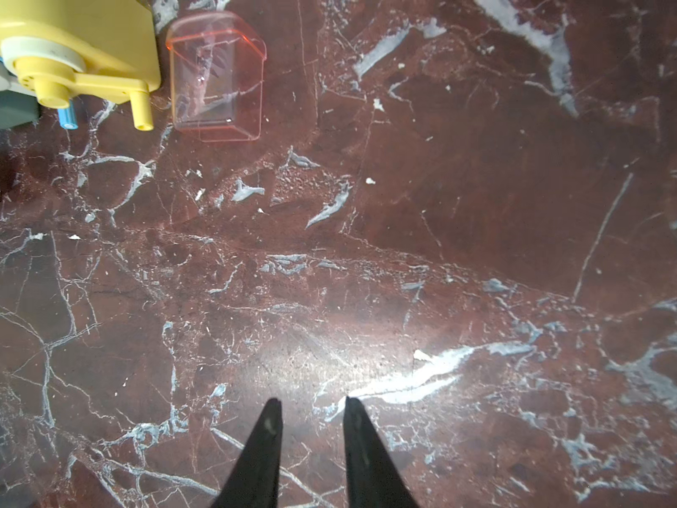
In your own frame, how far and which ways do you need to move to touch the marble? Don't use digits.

Right: eight centimetres, then up: two centimetres, then forward: eight centimetres.

